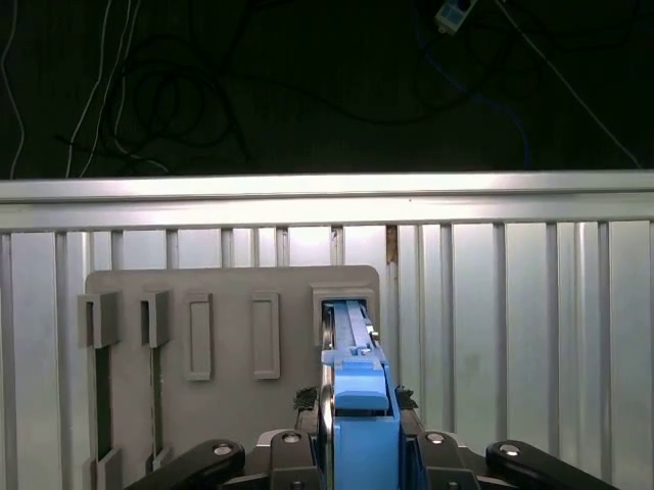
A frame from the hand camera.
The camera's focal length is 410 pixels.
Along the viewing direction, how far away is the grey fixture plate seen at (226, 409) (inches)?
Somewhere near 11.3 inches.
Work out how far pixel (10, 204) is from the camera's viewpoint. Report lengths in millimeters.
Its depth is about 289 millimeters.
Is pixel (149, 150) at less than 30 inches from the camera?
nope
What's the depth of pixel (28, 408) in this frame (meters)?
It's roughly 0.289 meters from the lens.
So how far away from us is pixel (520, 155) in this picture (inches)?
That's 44.7 inches.
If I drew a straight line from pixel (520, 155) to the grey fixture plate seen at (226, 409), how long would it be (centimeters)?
Roughly 111.7 centimeters.
